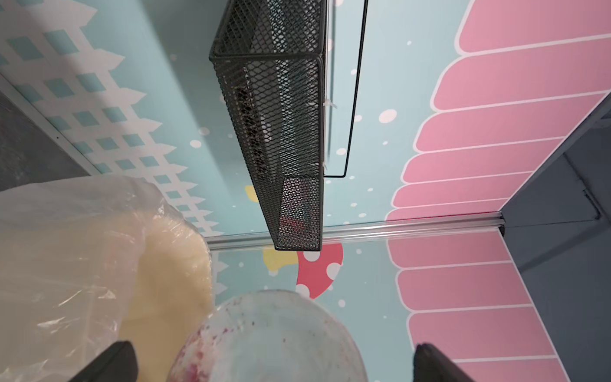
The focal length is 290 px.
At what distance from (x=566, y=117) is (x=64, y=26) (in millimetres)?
835

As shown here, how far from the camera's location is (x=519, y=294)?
77.7cm

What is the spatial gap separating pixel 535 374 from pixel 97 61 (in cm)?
100.3

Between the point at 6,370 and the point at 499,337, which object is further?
the point at 499,337

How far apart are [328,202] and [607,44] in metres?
0.53

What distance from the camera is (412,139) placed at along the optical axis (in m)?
0.61

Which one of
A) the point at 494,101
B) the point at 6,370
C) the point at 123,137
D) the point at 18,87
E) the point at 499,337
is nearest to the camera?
the point at 6,370

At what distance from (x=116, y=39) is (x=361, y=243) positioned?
725 mm

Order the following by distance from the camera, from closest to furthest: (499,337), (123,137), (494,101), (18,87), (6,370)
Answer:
(6,370) < (18,87) < (123,137) < (494,101) < (499,337)

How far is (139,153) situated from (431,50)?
525 mm

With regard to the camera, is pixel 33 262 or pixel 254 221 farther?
pixel 254 221

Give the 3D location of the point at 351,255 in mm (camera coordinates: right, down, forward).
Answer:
(125, 172, 843)

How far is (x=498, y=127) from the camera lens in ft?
1.99

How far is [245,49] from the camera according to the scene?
0.714ft

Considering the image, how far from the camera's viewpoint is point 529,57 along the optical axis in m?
0.49

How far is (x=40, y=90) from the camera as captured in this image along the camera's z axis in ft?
1.29

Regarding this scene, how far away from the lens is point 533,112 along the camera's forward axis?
586mm

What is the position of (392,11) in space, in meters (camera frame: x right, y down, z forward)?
(0.109, -0.218, 0.396)

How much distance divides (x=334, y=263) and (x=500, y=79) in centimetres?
53.4

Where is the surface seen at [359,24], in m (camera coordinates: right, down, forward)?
(0.068, -0.206, 0.399)

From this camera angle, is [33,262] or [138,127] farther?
[138,127]

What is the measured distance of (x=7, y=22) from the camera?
0.32 meters

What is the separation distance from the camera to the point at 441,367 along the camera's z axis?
85mm
